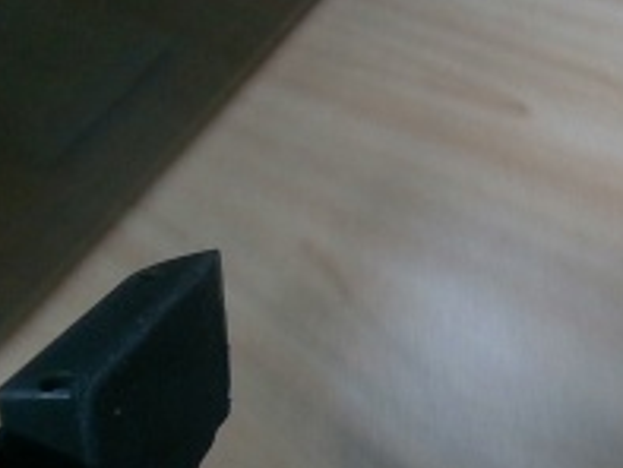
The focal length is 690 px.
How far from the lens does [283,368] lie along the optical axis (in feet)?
0.45

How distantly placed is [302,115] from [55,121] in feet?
0.21

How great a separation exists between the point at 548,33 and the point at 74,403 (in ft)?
0.51

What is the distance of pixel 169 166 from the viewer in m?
0.17

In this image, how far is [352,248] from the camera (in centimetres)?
14.9

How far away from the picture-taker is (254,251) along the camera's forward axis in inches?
6.06

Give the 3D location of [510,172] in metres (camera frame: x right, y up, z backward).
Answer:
(0.045, 0.014, -0.152)

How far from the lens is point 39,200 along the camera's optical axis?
0.17 metres

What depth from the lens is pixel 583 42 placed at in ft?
0.56

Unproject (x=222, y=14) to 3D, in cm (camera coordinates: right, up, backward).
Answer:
(-2.4, 6.2, -20.4)

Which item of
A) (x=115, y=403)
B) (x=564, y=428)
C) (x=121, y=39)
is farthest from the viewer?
(x=121, y=39)

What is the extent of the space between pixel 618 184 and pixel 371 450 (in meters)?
0.08

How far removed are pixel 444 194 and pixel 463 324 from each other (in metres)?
0.03

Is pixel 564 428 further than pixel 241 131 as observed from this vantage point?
No

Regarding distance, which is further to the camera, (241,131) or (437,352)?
(241,131)

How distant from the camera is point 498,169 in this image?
15.3cm

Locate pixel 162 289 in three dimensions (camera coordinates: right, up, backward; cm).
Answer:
(-1.7, -0.7, -8.5)

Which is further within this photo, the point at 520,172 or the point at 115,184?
the point at 115,184

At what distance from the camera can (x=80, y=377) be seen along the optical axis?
0.219ft

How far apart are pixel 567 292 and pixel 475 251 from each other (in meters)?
0.02

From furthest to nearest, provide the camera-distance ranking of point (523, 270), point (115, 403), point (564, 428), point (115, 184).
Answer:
point (115, 184) > point (523, 270) > point (564, 428) > point (115, 403)

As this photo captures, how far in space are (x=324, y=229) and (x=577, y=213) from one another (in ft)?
0.18

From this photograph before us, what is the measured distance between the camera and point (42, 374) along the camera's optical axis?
0.07m
